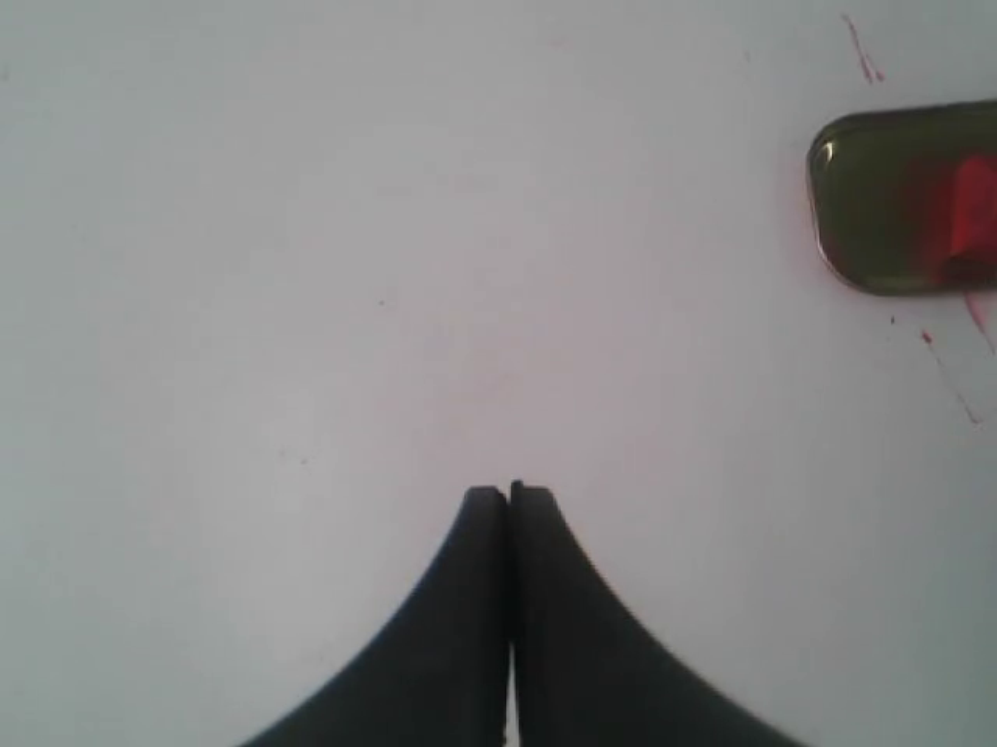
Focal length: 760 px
lateral and vertical TCP move to the gold tray at (880, 193) = Right: 0.166 m / up: 0.012 m
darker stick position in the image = Darker stick not found
